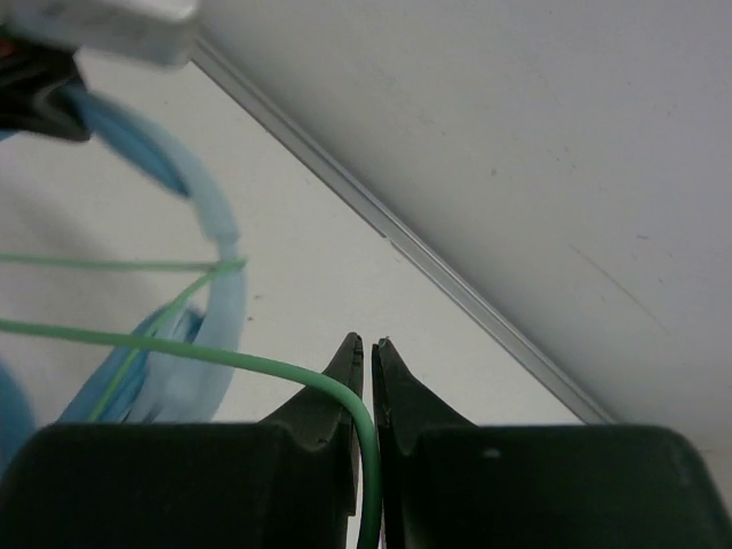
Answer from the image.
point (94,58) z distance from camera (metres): 0.519
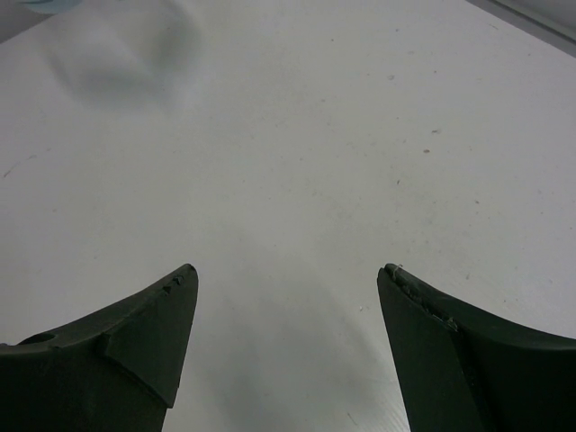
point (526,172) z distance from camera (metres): 0.328
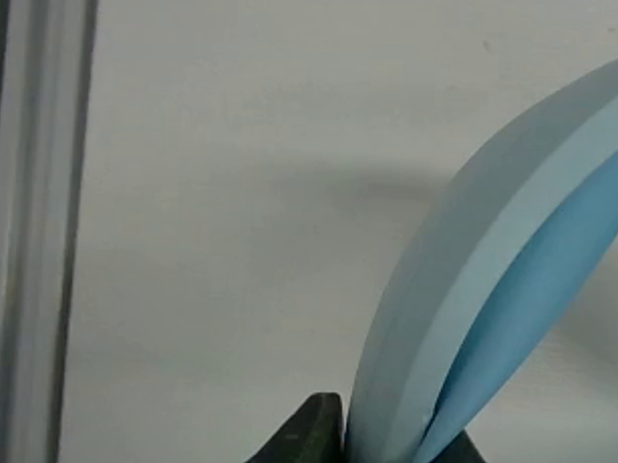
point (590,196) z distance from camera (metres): 0.117
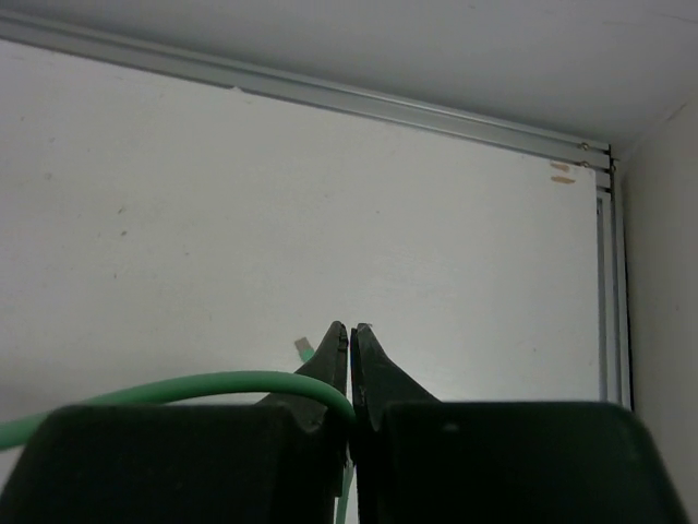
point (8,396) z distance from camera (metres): 0.388
